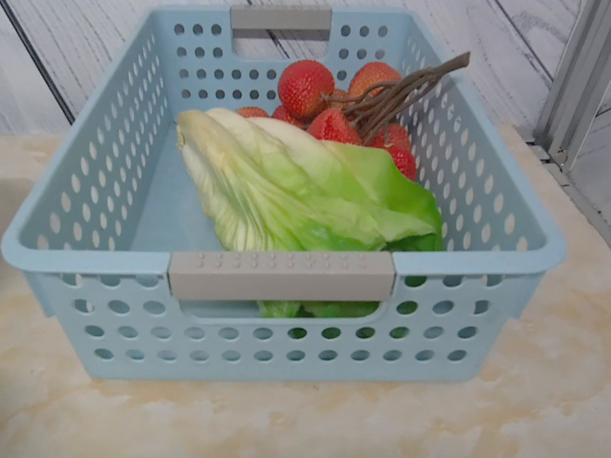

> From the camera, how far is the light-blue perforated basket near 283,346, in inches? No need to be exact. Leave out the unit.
8
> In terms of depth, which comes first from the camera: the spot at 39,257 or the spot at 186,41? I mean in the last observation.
spot at 39,257
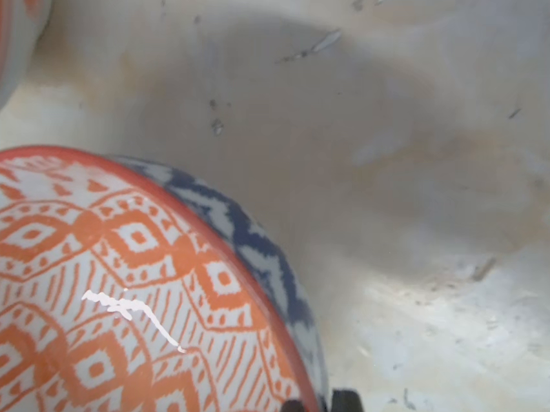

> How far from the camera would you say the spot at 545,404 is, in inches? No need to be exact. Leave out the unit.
5
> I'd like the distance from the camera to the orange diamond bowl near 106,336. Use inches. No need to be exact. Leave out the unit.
6
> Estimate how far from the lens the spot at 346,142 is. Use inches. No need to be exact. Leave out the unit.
5
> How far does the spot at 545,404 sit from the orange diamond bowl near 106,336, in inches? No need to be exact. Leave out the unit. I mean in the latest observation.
5
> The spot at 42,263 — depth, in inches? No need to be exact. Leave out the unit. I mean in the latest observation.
5
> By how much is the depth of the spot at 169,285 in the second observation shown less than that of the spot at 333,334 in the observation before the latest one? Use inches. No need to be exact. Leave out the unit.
3
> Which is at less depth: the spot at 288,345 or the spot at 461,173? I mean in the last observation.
spot at 288,345
